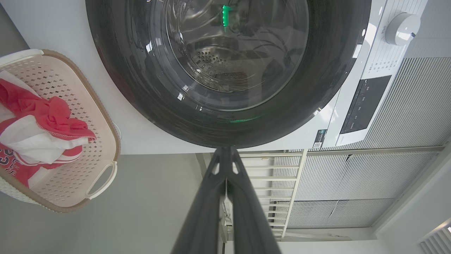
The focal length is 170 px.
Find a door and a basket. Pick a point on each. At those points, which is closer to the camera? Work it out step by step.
Door: at (317, 88), depth: about 35.2 cm
Basket: at (105, 141), depth: about 45.8 cm
Compare the depths: 35.2 < 45.8
Closer to the camera: door
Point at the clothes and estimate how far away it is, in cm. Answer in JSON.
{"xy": [49, 116], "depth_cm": 26.2}
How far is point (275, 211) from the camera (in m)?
2.138
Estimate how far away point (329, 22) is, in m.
0.288
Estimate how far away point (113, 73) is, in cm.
35.4
